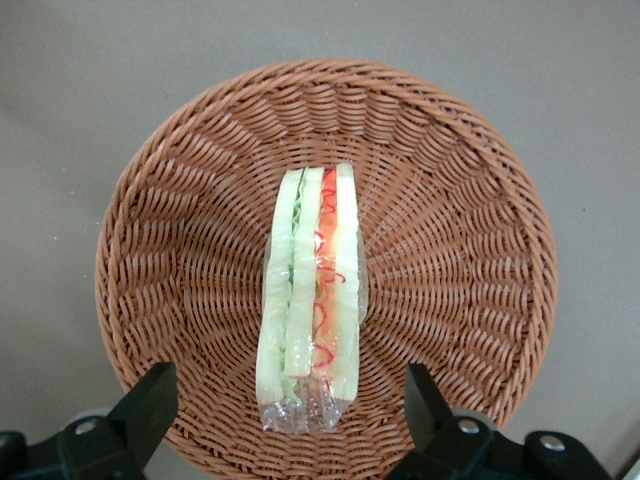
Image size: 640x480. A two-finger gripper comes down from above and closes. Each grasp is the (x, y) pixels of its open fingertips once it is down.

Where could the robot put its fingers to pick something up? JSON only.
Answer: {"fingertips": [[236, 318], [383, 314]]}

